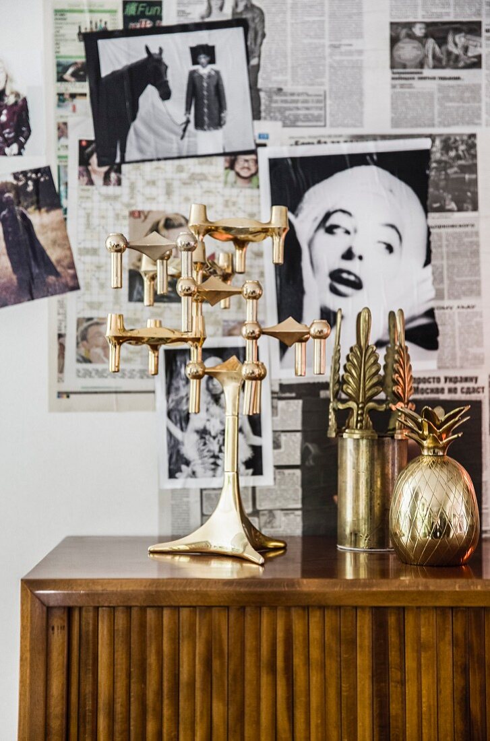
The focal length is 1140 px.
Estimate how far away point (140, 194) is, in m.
1.394
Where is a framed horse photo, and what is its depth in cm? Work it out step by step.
Location: (170, 91)
Opposite edges: (91, 98), (248, 86)
Span in the image = sqrt((248 - 91)^2 + (98 - 86)^2) = 157 px
True span: about 19.4 cm
Depth = focal length * true span / span in the image = 1140 * 19.4 / 157 = 140.9 cm
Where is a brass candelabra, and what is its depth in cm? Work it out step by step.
Location: (228, 372)
Opposite edges: (198, 204), (239, 556)
Span in the image = sqrt((239 - 198)^2 + (556 - 204)^2) = 354 px
True span: about 37.9 cm
Depth = focal length * true span / span in the image = 1140 * 37.9 / 354 = 122.1 cm
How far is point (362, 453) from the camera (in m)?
1.244
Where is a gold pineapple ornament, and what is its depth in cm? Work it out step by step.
Location: (435, 495)
Opposite edges: (433, 409), (435, 564)
Span in the image = sqrt((435 - 433)^2 + (564 - 409)^2) = 155 px
True span: about 16.0 cm
Depth = focal length * true span / span in the image = 1140 * 16.0 / 155 = 117.7 cm
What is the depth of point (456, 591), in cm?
110.6
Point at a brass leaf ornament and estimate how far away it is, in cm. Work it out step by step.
Location: (334, 380)
Opposite edges: (331, 436), (339, 309)
Span in the image = sqrt((339 - 331)^2 + (436 - 309)^2) = 127 px
True span: about 14.5 cm
Depth = focal length * true span / span in the image = 1140 * 14.5 / 127 = 130.2 cm
